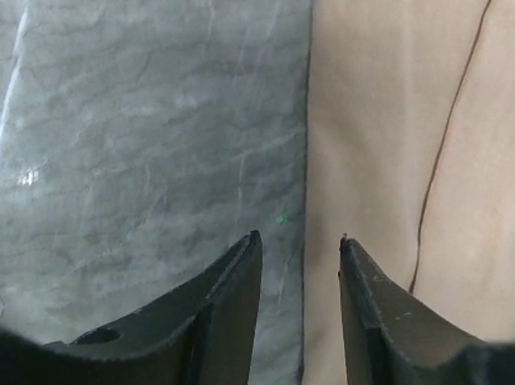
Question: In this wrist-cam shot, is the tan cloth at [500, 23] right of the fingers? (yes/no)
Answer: yes

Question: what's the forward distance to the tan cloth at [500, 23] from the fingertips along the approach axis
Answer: approx. 101 millimetres

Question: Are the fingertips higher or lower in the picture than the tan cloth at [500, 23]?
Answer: lower

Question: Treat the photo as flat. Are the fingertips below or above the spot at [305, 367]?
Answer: above

